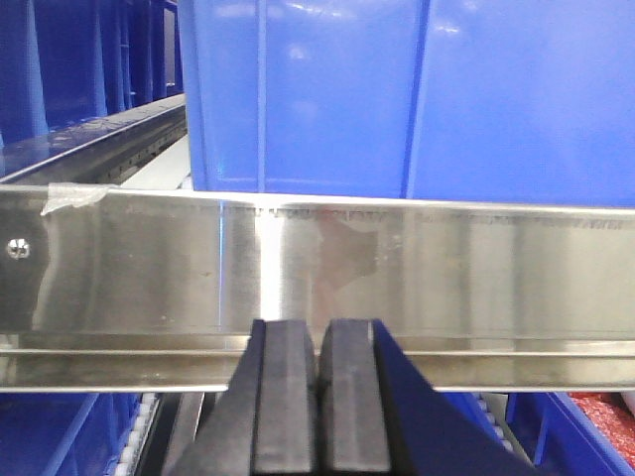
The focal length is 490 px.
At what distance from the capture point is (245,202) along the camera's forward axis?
23.2cm

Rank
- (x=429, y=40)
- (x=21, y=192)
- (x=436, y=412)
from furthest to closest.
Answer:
(x=429, y=40)
(x=21, y=192)
(x=436, y=412)

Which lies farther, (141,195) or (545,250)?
(545,250)

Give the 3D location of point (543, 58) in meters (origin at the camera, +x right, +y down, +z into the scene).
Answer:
(0.107, -0.078, 0.234)

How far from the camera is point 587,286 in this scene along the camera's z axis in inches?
9.75

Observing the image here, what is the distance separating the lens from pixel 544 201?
248 millimetres

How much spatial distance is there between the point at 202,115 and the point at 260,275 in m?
0.08

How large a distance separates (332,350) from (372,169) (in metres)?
0.14

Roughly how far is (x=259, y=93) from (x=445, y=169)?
0.10 metres

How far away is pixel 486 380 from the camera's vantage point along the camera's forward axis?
0.26m

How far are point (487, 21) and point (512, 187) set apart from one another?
0.259ft

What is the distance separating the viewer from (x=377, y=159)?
0.768 feet

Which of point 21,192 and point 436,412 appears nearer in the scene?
point 436,412

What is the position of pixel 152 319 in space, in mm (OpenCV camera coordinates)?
(-76, 45, 227)

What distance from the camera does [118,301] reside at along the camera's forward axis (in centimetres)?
22.3

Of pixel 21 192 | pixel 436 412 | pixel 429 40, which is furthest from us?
pixel 429 40

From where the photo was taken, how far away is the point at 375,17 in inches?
8.51

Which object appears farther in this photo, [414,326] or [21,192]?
[414,326]

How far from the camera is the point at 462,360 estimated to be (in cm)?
25.1

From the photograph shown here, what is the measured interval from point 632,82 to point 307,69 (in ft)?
0.52

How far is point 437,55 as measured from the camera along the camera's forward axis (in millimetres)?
227

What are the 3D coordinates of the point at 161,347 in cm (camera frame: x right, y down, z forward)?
(-7.4, 5.9, 23.5)

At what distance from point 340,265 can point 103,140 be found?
225 millimetres
